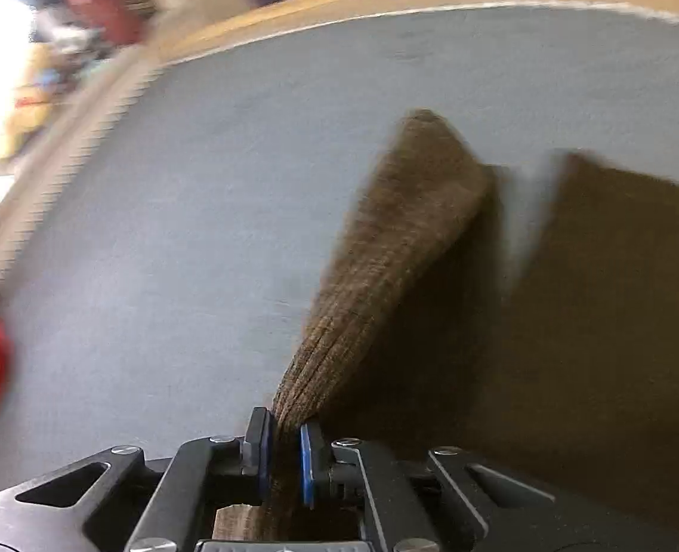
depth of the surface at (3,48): 114.5 cm
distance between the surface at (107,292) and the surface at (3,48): 136.6 cm
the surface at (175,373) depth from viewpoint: 43.6 cm
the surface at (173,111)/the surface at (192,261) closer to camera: the surface at (192,261)
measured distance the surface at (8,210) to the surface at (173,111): 61.9 cm
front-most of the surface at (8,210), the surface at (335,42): the surface at (335,42)
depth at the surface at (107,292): 60.3 cm
